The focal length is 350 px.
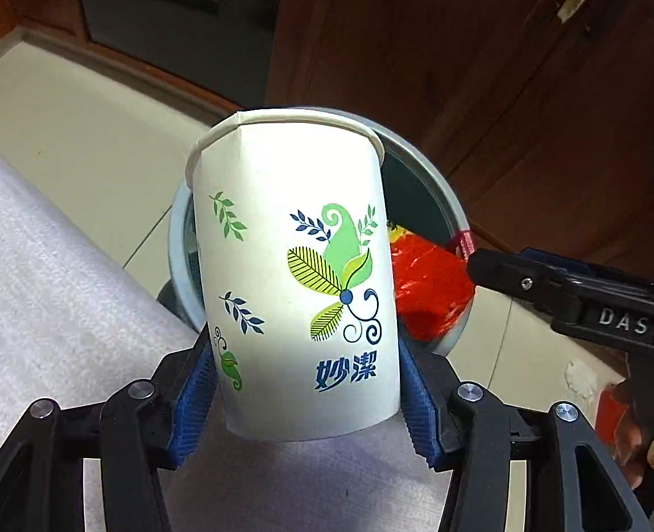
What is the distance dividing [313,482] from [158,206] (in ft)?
2.135

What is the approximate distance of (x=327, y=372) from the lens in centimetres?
7.4

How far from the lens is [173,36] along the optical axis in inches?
21.07

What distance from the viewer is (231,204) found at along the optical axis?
7.6 centimetres

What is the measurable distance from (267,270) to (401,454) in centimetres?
12.9

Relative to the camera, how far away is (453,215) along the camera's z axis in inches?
10.84

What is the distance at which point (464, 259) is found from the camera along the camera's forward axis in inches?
10.32

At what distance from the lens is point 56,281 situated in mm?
129

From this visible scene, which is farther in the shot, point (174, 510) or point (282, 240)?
point (174, 510)

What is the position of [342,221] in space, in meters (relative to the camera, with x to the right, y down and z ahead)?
(0.003, -0.010, 0.078)

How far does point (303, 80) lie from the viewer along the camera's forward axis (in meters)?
0.519

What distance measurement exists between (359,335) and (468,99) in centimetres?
45.7

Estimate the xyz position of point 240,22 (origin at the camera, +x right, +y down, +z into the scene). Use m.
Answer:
(-0.138, -0.398, 0.460)

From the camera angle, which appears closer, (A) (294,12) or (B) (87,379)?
(B) (87,379)

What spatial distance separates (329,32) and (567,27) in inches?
12.89

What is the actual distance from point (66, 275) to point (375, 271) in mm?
142

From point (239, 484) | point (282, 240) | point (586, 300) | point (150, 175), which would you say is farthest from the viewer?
point (150, 175)

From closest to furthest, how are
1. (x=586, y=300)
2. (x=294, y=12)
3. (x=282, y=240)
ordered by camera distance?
(x=282, y=240) < (x=586, y=300) < (x=294, y=12)

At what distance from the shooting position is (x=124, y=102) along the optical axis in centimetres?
71.0

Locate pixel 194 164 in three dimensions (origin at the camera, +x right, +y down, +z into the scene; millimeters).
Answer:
(-36, -27, 87)

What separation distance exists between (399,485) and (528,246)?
59.7cm

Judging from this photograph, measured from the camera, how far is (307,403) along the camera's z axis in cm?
7.3

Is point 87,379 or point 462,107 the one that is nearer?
point 87,379
